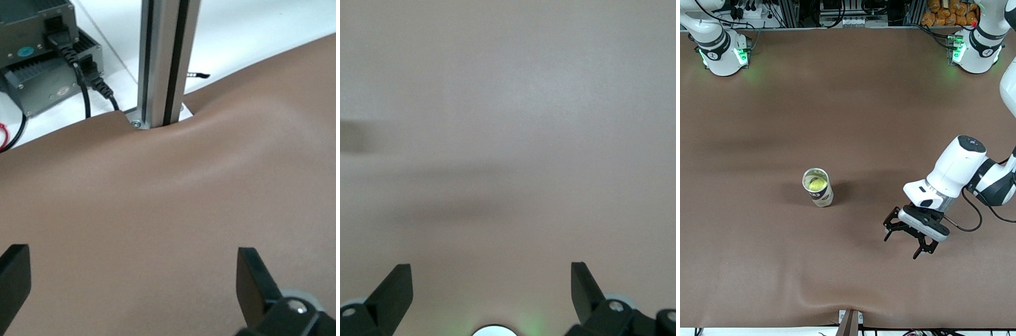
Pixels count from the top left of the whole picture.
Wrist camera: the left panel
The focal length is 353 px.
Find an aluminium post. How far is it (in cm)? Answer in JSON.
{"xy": [172, 14], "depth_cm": 29.5}
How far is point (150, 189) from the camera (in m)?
0.374
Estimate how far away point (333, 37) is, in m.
0.556
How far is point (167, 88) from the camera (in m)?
0.369
